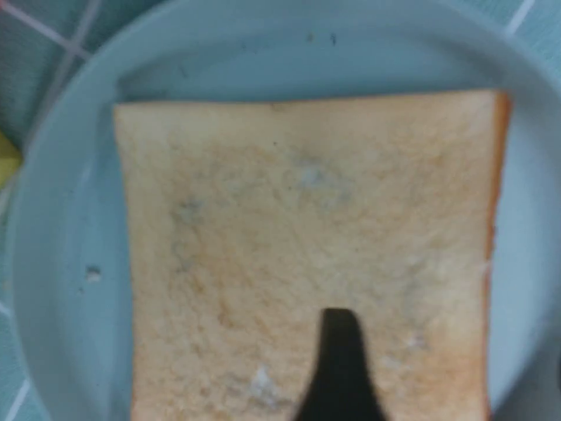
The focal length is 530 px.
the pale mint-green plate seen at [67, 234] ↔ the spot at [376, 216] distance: 10.8 cm
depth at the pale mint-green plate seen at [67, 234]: 18.5 cm
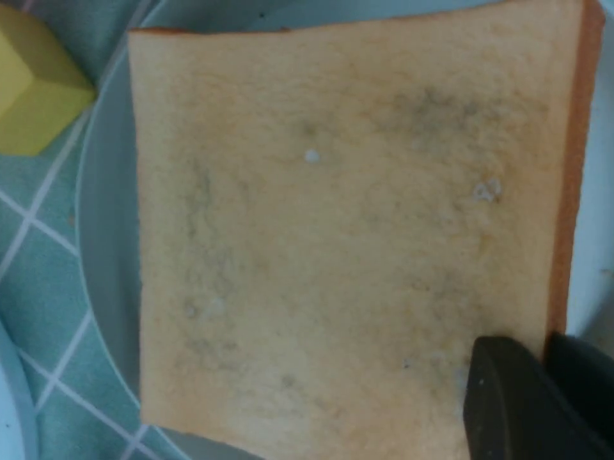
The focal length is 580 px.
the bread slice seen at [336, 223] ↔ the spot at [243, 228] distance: 2.3 cm
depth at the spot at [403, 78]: 12.1 cm
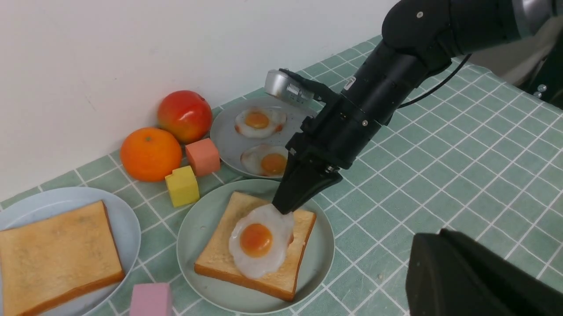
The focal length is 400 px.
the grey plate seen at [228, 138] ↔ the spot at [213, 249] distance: 21.0 cm
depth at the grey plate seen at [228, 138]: 61.8 cm
